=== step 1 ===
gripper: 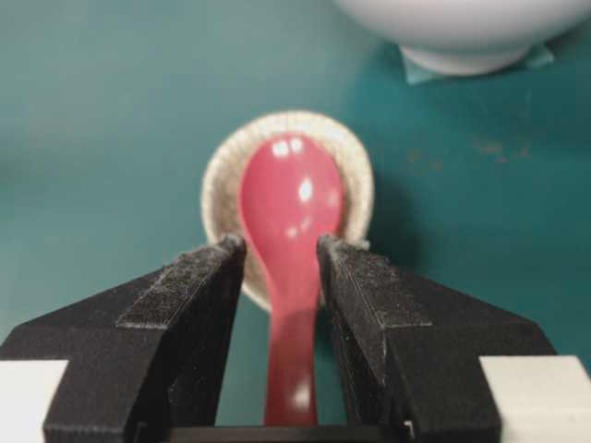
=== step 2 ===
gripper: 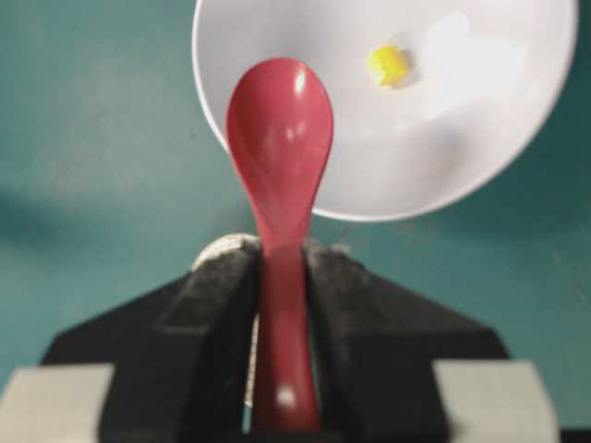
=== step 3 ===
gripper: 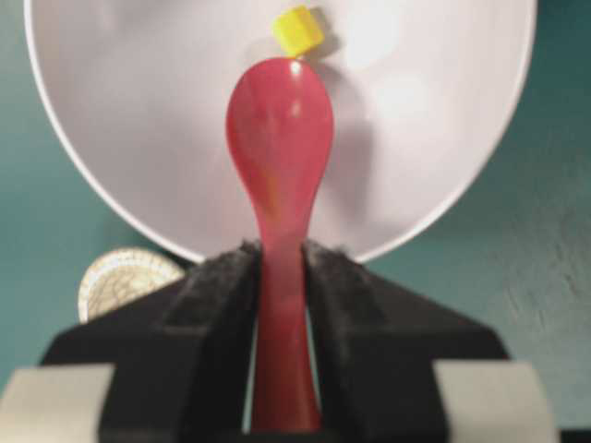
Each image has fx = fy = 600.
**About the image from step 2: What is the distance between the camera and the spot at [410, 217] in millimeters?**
It's 301 millimeters away.

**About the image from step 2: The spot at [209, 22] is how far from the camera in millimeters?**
It's about 262 millimeters away.

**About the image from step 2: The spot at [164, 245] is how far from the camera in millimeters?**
Somewhere near 344 millimeters.

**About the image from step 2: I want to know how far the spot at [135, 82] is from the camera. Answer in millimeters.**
Its depth is about 344 millimeters.

